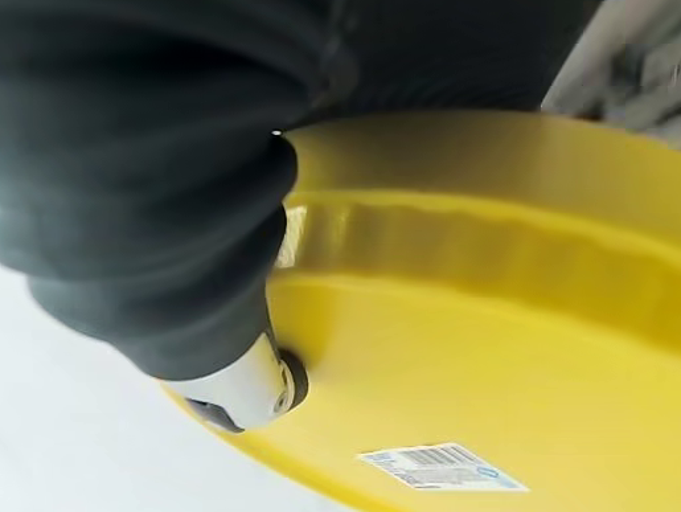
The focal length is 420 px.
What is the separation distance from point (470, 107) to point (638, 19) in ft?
0.416

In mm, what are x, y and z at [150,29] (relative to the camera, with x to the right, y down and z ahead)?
(-19, -23, 45)

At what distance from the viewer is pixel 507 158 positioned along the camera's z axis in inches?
2.87

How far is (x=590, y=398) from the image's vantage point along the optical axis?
0.085m

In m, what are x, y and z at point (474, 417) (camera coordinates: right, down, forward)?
(0.036, 0.044, 0.108)

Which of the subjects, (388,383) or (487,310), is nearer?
(487,310)

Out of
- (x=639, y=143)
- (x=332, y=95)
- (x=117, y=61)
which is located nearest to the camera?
(x=117, y=61)

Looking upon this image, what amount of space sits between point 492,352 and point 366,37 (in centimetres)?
6.6

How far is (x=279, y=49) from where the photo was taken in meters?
0.055

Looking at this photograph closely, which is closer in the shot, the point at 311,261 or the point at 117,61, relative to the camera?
the point at 117,61

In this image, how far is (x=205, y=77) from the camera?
0.051m

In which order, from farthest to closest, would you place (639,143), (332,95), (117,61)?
(332,95), (639,143), (117,61)

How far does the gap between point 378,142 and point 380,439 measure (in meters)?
0.104

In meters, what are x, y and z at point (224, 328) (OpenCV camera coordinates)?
(-0.020, 0.013, 0.071)

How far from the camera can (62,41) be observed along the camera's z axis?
0.043 meters

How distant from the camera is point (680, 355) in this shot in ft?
0.196

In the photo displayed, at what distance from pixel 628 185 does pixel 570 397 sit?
0.048 meters

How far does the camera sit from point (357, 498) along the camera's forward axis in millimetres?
202

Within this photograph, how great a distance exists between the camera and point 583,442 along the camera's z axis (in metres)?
0.100

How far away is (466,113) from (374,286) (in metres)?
0.039

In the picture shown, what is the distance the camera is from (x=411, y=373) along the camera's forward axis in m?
0.103

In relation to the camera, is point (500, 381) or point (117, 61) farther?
point (500, 381)
